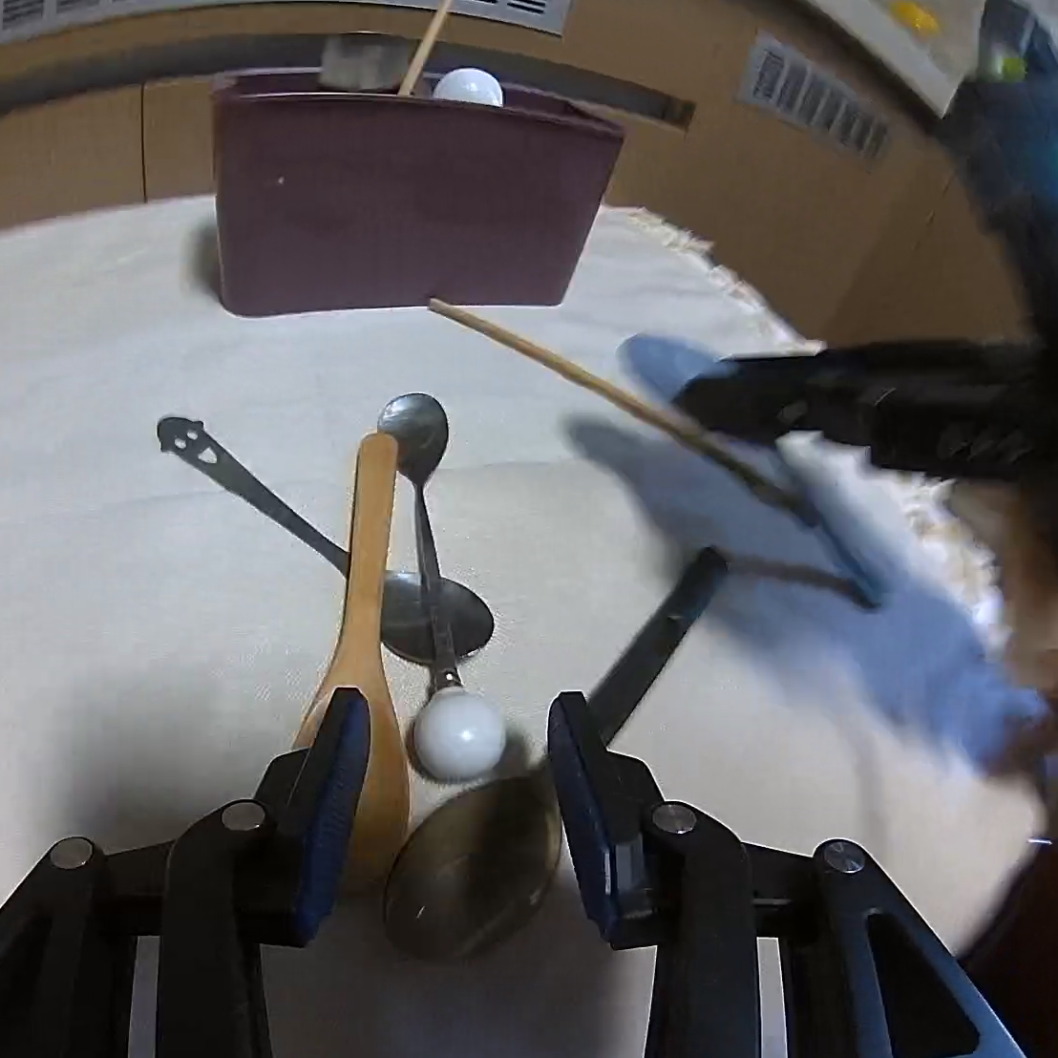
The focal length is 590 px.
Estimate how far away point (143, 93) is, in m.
0.25
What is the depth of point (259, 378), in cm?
21.3
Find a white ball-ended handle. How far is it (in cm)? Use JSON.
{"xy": [469, 87], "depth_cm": 22.0}
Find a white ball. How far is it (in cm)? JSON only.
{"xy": [458, 734], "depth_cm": 13.1}
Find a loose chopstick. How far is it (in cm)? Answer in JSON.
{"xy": [587, 377], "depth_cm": 24.7}
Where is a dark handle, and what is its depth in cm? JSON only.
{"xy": [659, 635], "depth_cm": 17.3}
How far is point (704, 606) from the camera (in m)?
0.18
